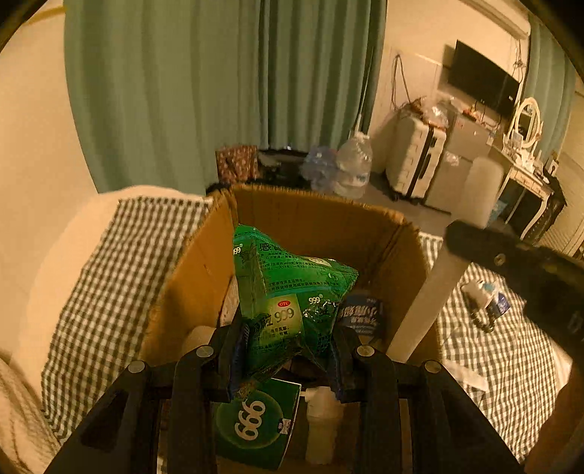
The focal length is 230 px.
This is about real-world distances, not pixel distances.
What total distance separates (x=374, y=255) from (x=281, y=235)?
0.401 feet

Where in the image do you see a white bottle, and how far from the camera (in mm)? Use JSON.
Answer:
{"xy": [323, 424], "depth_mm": 181}

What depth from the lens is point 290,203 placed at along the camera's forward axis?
0.254 meters

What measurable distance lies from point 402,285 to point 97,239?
0.523m

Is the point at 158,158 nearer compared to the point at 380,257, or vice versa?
the point at 380,257

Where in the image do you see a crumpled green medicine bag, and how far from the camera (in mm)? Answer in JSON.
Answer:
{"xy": [293, 289], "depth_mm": 87}

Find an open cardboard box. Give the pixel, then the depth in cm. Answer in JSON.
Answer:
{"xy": [319, 206], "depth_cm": 25.1}

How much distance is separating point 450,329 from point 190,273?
1.240 ft

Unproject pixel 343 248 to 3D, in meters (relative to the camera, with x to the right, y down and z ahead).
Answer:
(0.064, 0.014, 0.284)

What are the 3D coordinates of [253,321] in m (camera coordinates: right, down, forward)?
(-0.015, 0.034, 0.087)

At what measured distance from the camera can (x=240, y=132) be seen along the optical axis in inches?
61.33

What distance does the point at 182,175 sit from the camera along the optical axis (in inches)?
35.01

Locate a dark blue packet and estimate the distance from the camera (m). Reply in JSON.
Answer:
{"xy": [362, 315], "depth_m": 0.242}

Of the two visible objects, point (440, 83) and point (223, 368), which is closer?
point (223, 368)

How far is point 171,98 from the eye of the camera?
0.671 meters

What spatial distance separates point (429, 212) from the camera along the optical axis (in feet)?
5.089

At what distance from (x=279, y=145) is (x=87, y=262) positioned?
1853 millimetres

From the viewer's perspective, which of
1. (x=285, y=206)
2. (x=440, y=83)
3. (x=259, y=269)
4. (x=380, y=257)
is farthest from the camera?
(x=440, y=83)

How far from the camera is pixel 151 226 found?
0.376 meters

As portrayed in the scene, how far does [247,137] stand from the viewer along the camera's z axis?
168.3cm

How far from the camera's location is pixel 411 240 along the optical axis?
0.228 metres
